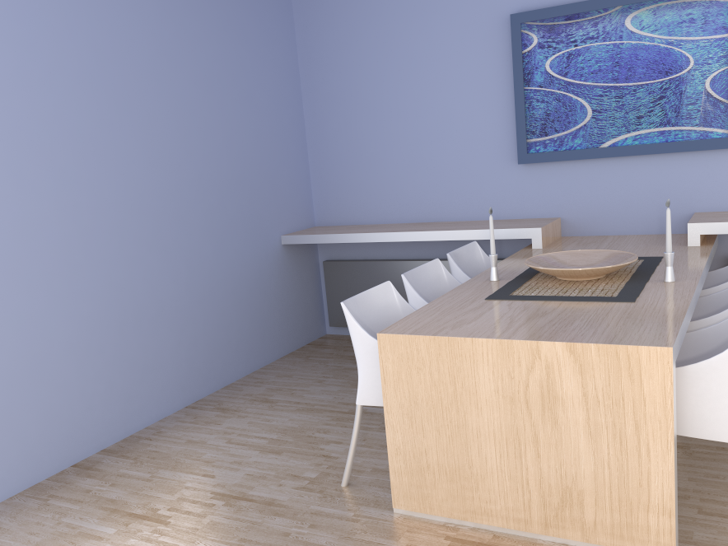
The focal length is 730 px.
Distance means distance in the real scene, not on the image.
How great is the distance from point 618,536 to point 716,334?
842 millimetres

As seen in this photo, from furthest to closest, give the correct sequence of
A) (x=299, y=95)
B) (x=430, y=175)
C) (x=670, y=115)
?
(x=299, y=95), (x=430, y=175), (x=670, y=115)

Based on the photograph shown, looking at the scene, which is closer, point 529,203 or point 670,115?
point 670,115

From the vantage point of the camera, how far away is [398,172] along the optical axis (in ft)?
16.7

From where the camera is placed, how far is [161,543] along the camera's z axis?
8.96 feet

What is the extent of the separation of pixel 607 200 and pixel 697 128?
637 mm

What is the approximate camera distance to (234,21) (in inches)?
183

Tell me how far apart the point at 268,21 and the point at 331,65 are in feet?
1.73

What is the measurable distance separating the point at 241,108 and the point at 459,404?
2857 mm

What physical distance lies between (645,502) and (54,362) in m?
2.64

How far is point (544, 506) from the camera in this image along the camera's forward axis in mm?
2514

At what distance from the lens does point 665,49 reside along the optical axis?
412cm

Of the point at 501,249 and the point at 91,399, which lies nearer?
the point at 91,399

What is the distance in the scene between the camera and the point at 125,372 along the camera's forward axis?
12.6 feet

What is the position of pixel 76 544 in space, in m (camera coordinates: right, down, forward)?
(-1.11, 1.05, 2.78)

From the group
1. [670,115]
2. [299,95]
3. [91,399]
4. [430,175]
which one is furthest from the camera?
[299,95]

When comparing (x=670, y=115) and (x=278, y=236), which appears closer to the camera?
(x=670, y=115)

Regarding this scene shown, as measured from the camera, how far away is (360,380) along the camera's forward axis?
2.96m

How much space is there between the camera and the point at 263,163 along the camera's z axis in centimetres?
493

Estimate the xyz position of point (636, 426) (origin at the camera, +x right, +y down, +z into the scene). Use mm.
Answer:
(856, 482, 2314)

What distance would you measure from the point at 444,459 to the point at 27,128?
93.6 inches

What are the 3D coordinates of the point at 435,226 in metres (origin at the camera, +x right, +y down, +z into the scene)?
(0.46, -0.30, 4.77)

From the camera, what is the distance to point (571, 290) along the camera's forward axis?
3099 millimetres
